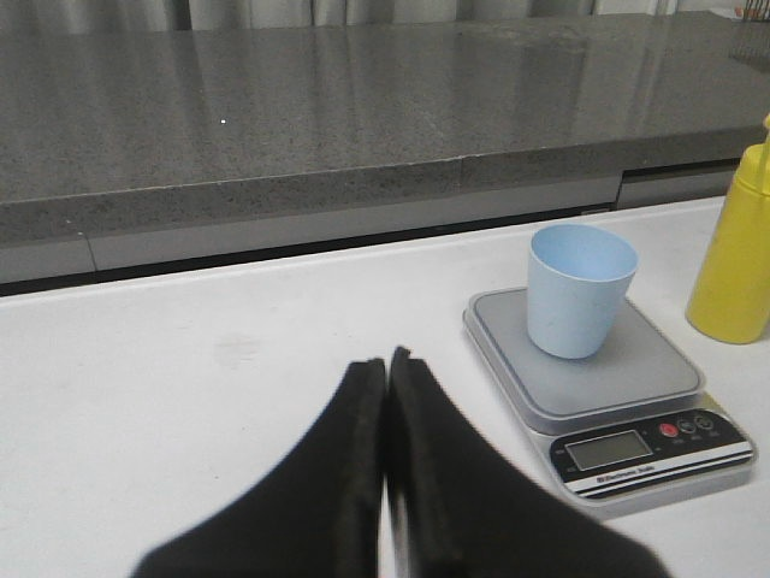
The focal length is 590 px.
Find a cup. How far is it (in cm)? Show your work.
Position in the image: (581, 264)
Edge pixels: (543, 349), (595, 227)
Span in pixels = √((595 − 543)² + (349 − 227)²) = 133 px
Real span ≈ 9.9 cm
Distance = focal length × real span / span in pixels = 590 × 9.9 / 133 = 43.9 cm
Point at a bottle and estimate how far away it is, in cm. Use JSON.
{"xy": [728, 307], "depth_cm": 51.1}
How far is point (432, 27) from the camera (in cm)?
111.3
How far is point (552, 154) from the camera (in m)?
0.641
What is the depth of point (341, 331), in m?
0.526
